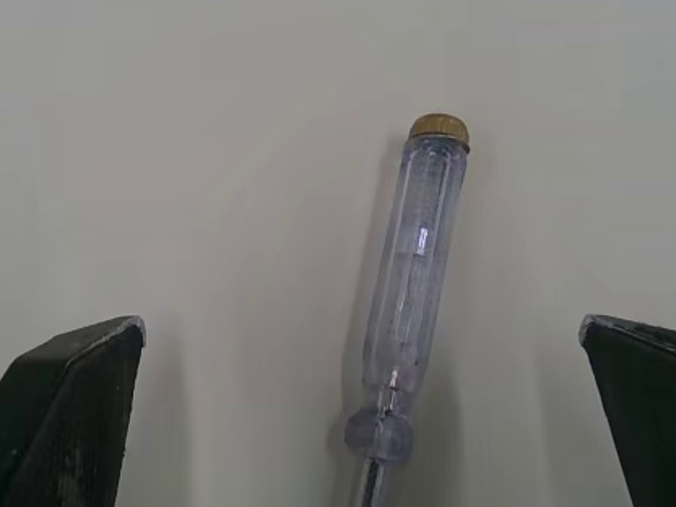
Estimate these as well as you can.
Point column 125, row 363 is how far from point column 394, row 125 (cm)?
7.9 cm
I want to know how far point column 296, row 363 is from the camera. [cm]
12.5 cm
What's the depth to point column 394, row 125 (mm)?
143 mm
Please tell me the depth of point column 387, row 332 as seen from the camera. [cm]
12.8 cm
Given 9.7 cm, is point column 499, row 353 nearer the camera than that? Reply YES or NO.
NO
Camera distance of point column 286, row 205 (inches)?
5.3 in
